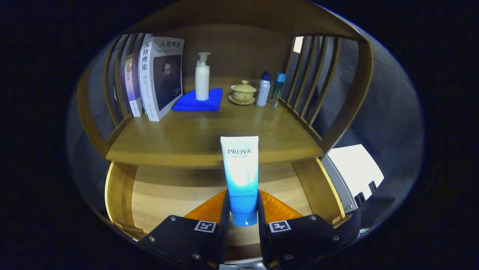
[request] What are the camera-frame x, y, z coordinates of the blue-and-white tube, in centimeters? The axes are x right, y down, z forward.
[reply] -0.2, 3.8, 12.0
